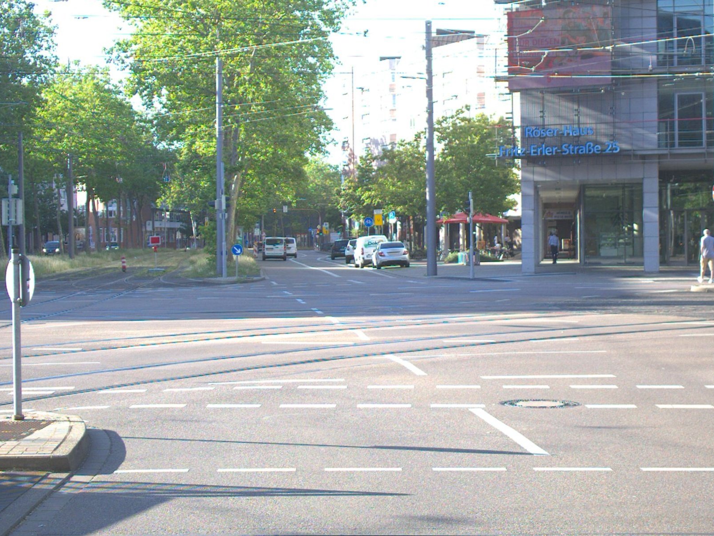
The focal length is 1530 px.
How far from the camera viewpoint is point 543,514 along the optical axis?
28.7 ft

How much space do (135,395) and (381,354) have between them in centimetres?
577

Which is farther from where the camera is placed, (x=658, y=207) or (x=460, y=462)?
(x=658, y=207)

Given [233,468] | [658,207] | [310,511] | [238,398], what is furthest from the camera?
[658,207]

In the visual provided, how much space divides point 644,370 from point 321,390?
4.29m

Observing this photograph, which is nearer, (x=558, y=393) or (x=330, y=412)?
(x=330, y=412)

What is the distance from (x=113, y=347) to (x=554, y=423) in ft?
36.8

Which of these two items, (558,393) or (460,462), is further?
(558,393)

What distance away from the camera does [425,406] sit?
14315 mm

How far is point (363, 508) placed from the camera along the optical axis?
8858mm

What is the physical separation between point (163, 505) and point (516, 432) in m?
4.25

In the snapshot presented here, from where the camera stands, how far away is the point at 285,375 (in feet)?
58.2

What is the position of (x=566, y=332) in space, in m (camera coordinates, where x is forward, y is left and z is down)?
(25.19, -3.46, 1.06)

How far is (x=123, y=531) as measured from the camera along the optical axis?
823 cm

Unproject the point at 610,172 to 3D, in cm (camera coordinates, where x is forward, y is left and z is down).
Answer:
(6344, -1052, -393)

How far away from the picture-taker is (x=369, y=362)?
19.7m

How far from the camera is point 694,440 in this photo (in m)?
11.9

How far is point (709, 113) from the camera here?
204ft

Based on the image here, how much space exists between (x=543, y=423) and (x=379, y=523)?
4808 millimetres

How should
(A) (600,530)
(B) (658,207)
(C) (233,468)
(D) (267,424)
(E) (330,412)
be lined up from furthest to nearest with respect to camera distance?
1. (B) (658,207)
2. (E) (330,412)
3. (D) (267,424)
4. (C) (233,468)
5. (A) (600,530)

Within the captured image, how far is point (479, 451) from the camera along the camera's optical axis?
11230mm

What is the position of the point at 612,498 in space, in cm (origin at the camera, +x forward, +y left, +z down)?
(923, -154, 138)

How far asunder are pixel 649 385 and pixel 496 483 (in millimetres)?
6847
